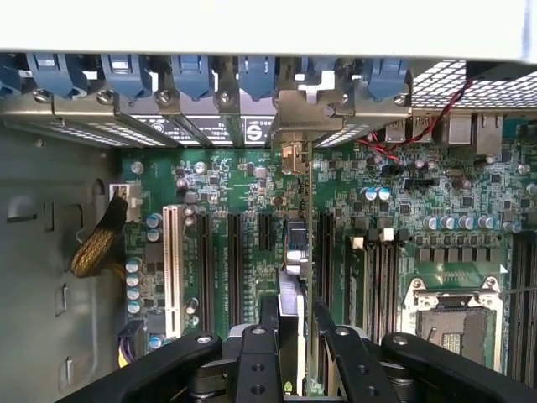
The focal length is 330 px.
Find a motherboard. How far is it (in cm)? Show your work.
Pixel: (418, 237)
Edges: (127, 257), (524, 245)
Size in the image = √((524 - 127)² + (257 - 245)²) = 397 px
Real size ≈ 27.6 cm
Depth = focal length × real size / size in the image = 330 × 27.6 / 397 = 22.9 cm
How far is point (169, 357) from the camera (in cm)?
9.0
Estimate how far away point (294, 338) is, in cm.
12.6
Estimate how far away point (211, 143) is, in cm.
20.6
